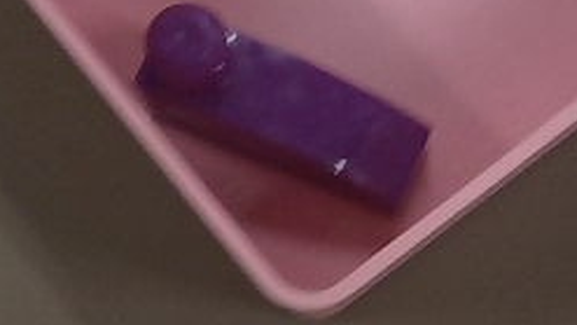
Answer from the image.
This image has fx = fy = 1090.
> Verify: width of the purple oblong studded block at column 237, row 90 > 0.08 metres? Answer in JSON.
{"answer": false}
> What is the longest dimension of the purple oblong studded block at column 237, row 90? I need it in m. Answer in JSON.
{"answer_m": 0.10}
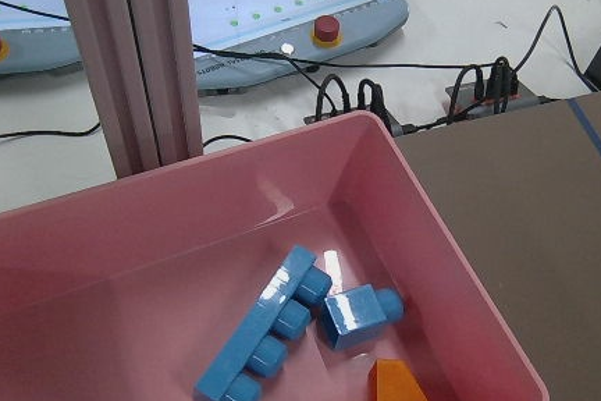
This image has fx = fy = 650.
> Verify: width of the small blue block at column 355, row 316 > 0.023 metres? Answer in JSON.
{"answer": true}
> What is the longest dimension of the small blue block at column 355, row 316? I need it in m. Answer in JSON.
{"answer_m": 0.06}
